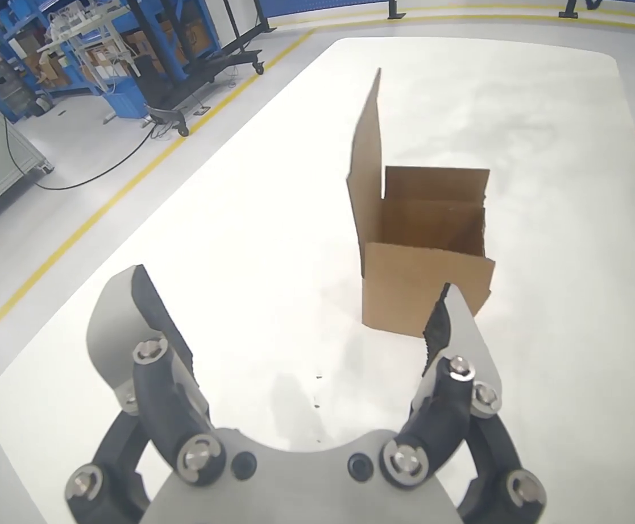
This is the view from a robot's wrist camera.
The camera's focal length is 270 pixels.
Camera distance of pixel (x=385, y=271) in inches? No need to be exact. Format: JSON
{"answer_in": 7}

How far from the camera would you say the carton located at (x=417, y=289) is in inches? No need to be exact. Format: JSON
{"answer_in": 7}

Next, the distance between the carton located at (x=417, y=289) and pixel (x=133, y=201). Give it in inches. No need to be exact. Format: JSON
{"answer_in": 75}

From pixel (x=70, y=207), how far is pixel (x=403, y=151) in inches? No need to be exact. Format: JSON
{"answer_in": 90}

